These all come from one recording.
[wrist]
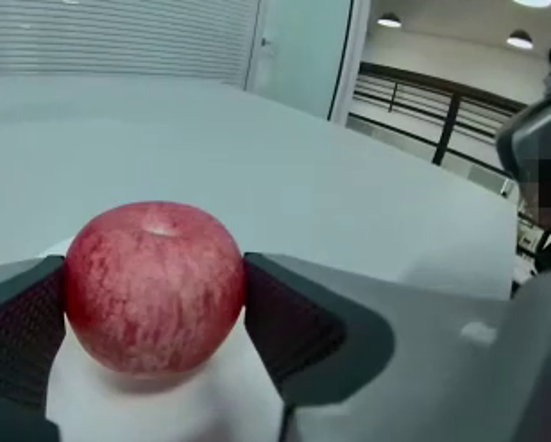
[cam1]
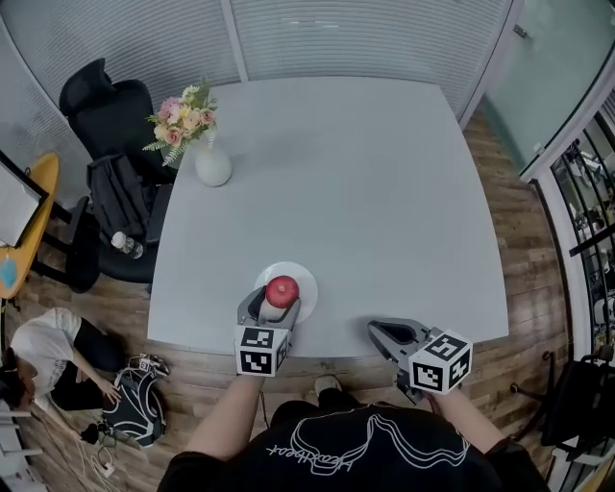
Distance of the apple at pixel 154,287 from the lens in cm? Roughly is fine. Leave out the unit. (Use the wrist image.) 7
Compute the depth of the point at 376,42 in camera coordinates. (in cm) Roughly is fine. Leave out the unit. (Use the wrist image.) 373
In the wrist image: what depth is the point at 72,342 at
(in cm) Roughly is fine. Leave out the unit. 11
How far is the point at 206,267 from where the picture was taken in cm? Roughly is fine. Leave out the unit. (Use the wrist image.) 9
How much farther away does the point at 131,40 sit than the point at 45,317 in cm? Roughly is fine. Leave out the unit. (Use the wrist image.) 62
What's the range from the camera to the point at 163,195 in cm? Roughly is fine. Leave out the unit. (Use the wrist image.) 24
